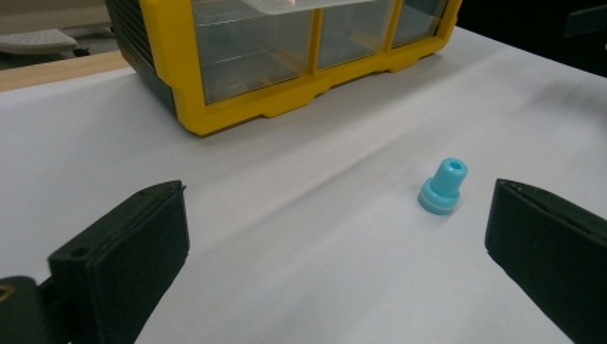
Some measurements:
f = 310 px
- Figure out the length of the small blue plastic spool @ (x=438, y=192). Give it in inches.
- Roughly 1.6 inches
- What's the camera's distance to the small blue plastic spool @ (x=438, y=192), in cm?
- Roughly 21.8 centimetres
